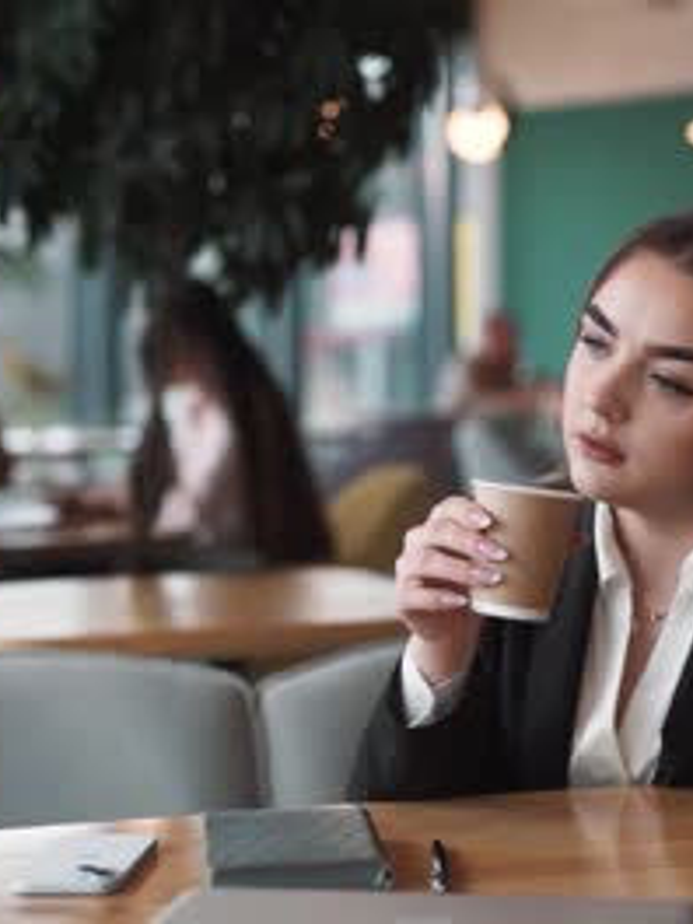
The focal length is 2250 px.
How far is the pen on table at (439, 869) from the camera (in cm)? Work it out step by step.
Edges: (440, 840), (440, 893)
Physical size ≈ 4.3 cm
Size in the image = 893 − 840 = 53 px
Depth = focal length × physical size / size in the image = 2250 × 4.3 / 53 = 182.5 cm
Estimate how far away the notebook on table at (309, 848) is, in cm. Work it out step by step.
Edges: (205, 846), (383, 846)
Physical size ≈ 14.2 cm
Size in the image = 383 − 205 = 178 px
Depth = focal length × physical size / size in the image = 2250 × 14.2 / 178 = 179.5 cm
